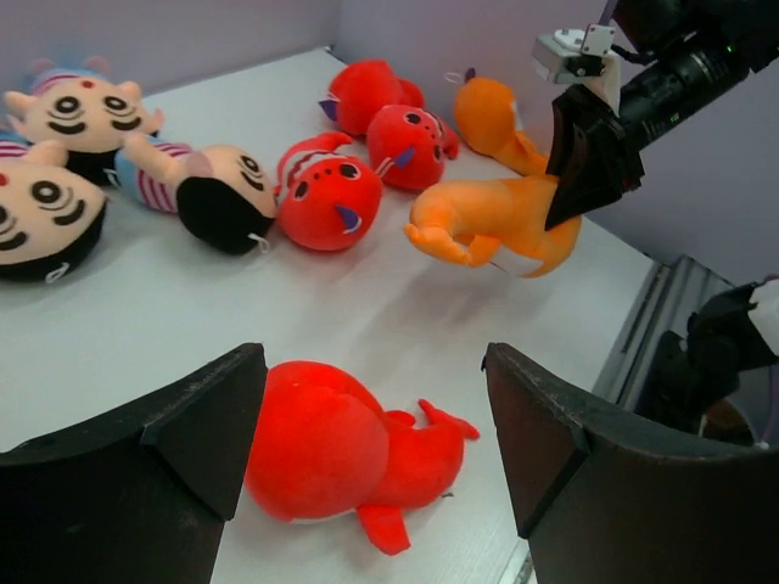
### Would a hand coming straight in from the right edge of the frame pass the bright red toy at pixel [329, 189]'s horizontal position before reaching the orange toy at pixel [496, 218]'s?
no

### After mirroring the image left-to-right, would the orange toy at pixel [496, 218] sit to the left or right of the bright red toy at pixel [329, 189]?
left

